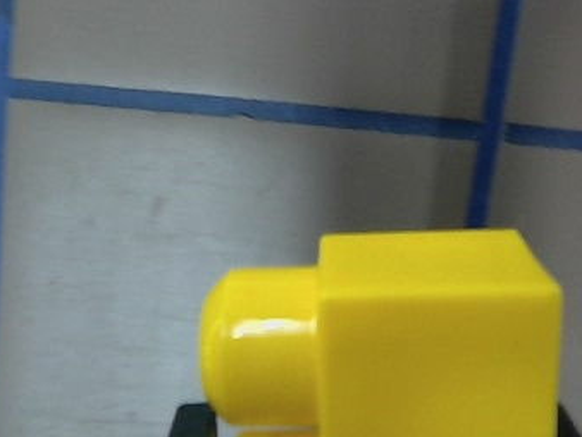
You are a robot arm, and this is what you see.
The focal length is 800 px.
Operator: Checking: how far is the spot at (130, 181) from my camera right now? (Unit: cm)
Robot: That's 39.7 centimeters.
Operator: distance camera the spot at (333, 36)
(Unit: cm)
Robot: Close to 37.3 centimeters.
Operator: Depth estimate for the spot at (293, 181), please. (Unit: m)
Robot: The camera is 0.391 meters from the spot at (293, 181).
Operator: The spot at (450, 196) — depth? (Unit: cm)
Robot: About 38.8 centimeters from the camera.
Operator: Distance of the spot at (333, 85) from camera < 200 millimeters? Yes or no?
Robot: no
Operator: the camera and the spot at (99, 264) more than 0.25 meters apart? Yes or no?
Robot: yes
